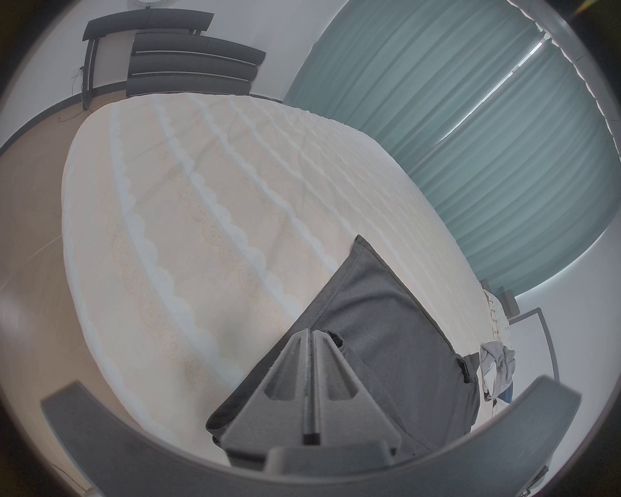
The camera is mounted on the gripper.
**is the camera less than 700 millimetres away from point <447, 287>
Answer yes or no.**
Yes.

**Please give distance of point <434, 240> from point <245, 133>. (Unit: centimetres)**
68.0 centimetres.

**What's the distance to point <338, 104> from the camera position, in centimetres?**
131.2 centimetres.

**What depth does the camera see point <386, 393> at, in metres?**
0.141 metres.

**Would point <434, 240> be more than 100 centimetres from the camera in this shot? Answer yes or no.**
No.

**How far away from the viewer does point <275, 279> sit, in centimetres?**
15.8 centimetres.

